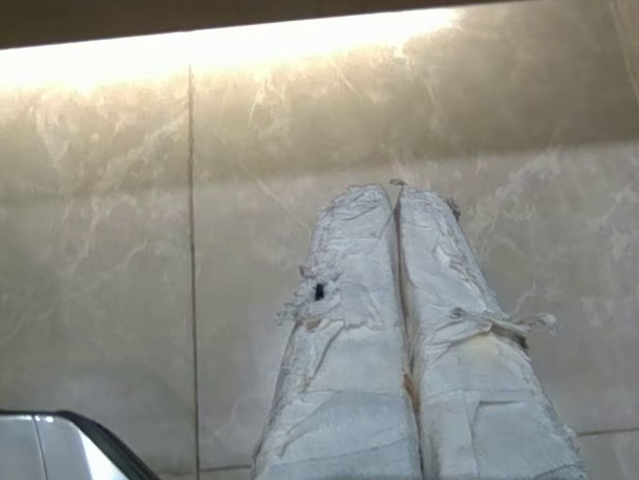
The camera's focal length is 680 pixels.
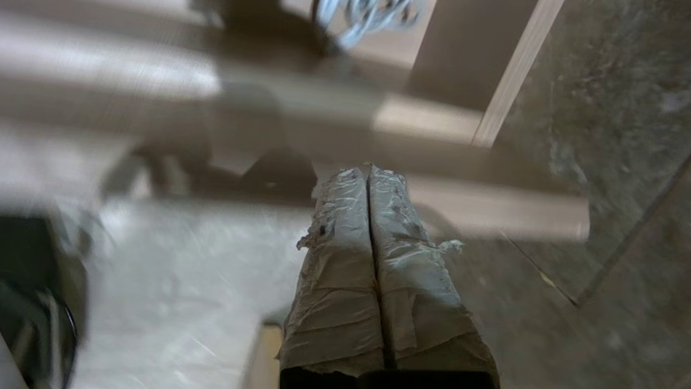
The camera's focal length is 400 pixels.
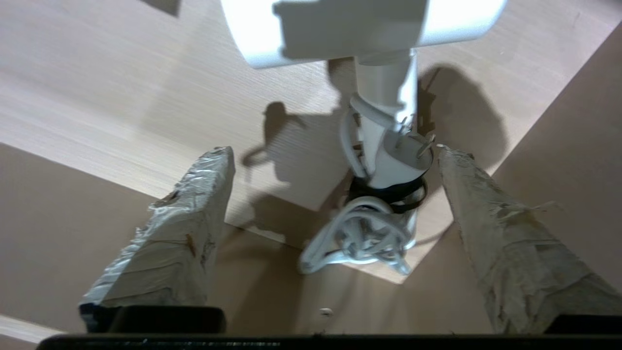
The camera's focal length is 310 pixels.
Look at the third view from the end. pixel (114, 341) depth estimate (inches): 29
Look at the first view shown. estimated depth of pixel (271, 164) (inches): 32
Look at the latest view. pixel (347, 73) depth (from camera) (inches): 7
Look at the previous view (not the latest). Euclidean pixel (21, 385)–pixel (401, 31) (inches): 24
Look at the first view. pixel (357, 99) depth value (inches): 33
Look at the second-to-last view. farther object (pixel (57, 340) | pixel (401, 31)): pixel (57, 340)
